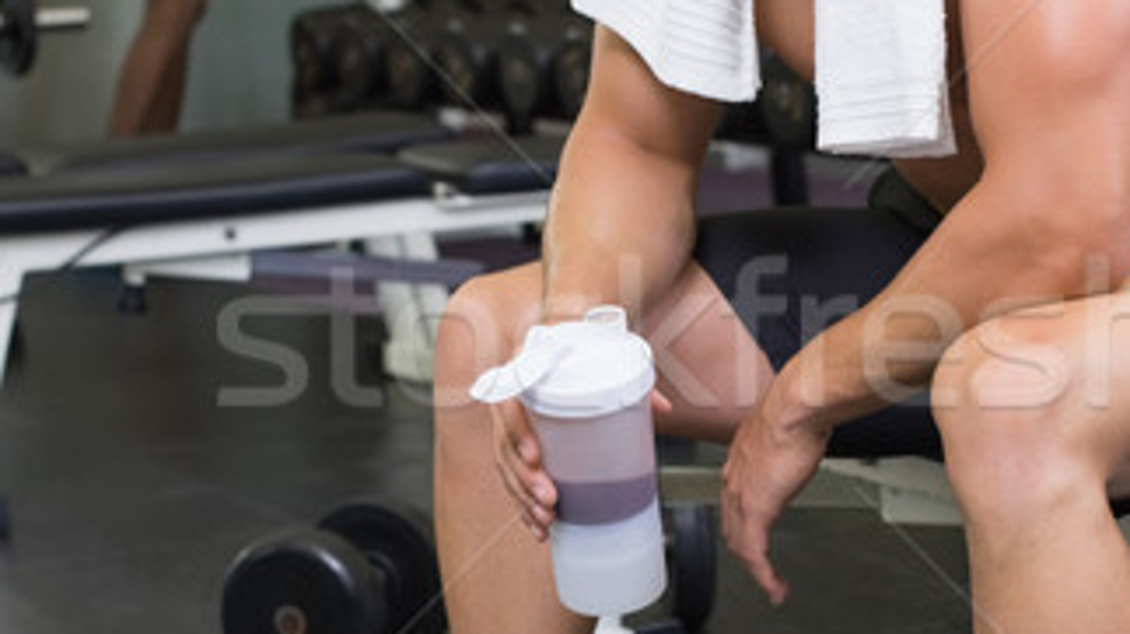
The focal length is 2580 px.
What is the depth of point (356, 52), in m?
5.000
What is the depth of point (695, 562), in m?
2.379
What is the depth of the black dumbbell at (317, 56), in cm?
506.2
